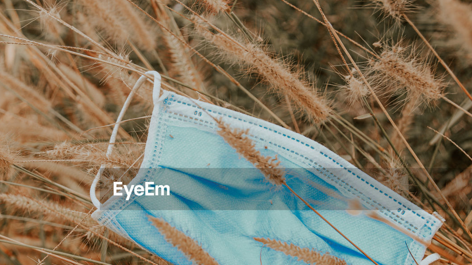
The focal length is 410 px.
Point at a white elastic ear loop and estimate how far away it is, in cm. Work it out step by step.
Pixel: (118, 121)
Edges: (90, 198), (153, 71)
Span in pixels = sqrt((153 - 90)^2 + (198 - 71)^2) = 142 px
Actual span ≈ 8.2 cm
Distance = focal length * actual span / span in pixels = 410 * 8.2 / 142 = 23.7 cm
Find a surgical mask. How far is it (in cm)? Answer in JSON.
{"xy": [270, 208], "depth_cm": 24.2}
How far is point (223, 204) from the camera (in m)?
0.243
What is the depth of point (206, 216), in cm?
24.2
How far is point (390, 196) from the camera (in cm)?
22.6
